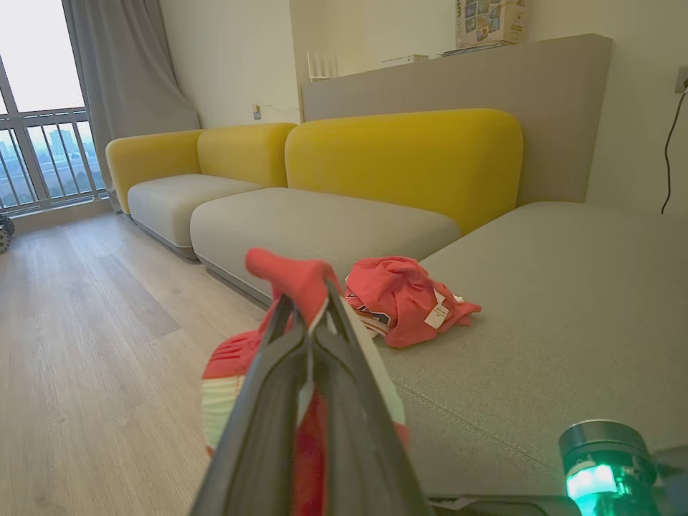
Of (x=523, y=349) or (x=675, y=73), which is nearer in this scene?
(x=523, y=349)

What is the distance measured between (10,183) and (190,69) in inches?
72.90

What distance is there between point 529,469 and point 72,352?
4.551 ft

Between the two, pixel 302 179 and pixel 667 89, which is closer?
pixel 667 89

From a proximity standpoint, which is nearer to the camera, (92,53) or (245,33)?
(245,33)

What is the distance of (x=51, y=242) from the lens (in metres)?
2.328

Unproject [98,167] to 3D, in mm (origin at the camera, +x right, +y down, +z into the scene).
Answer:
(-2326, -860, 3083)

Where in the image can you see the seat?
[578, 300]

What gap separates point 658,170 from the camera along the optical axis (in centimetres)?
118.9

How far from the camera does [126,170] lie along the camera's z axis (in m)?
2.447

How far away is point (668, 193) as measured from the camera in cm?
119.2

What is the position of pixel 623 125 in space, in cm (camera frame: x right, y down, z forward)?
(96.3, -45.9, 122.0)

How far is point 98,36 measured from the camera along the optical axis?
268.4cm

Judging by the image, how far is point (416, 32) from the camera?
179.1 centimetres

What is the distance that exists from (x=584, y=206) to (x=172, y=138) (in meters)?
2.636

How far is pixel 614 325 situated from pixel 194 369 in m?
1.039

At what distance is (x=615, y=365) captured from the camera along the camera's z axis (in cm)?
47.4

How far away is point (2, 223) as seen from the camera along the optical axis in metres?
2.350
